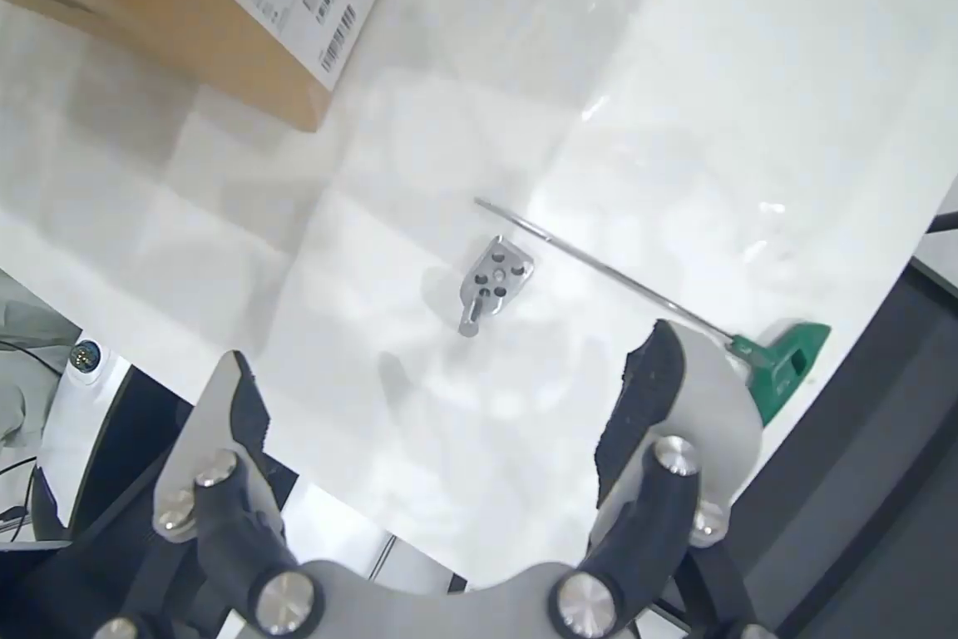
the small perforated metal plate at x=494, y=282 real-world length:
5.0 cm.
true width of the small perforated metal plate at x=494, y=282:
2.4 cm.
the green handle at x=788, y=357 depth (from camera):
18.3 cm.
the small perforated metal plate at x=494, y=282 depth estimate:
20.7 cm.
